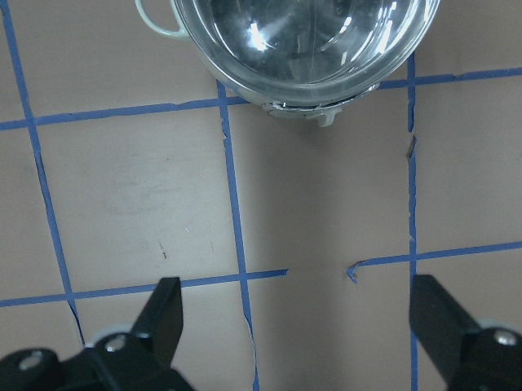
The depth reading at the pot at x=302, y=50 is 43.3 centimeters.
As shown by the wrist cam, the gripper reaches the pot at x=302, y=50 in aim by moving up.
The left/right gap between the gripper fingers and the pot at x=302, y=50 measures 2.0 centimeters right.
